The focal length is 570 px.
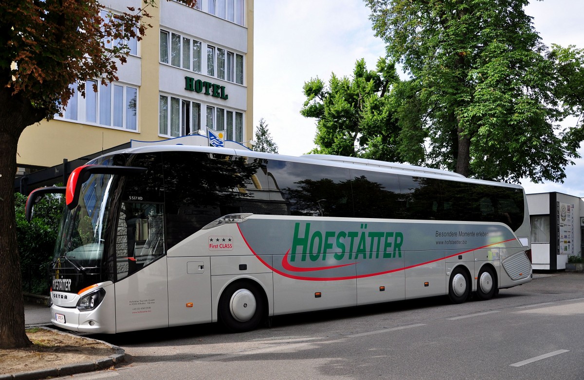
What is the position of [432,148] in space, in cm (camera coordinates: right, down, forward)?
(750, -222, 3053)

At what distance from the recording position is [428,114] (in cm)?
2862

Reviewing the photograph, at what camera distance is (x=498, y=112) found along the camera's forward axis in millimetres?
23906

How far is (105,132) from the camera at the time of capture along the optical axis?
22.3m

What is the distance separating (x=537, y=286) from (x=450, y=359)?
49.7 ft

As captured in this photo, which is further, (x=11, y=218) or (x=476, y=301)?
(x=476, y=301)

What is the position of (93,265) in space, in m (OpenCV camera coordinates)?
(-3.22, 1.23, 9.29)

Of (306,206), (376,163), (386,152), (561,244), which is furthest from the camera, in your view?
(386,152)

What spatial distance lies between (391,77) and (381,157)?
23.0 ft

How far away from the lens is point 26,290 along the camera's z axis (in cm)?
1536

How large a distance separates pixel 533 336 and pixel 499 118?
1595cm

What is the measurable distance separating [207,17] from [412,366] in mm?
22007

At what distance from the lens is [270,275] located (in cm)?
1137

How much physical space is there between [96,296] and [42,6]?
4479mm

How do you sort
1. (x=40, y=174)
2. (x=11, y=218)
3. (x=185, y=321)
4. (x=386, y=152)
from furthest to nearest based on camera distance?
(x=386, y=152) > (x=40, y=174) > (x=185, y=321) > (x=11, y=218)

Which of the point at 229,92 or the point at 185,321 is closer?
the point at 185,321

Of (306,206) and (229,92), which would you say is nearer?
(306,206)

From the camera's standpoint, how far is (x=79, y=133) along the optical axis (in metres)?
21.4

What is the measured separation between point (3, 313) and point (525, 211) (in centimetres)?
1549

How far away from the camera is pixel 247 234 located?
11016 mm

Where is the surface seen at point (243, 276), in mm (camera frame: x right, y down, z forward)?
(-935, 1660, 10922)

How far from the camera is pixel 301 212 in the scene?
11.9 m

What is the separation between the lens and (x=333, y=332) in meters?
10.9
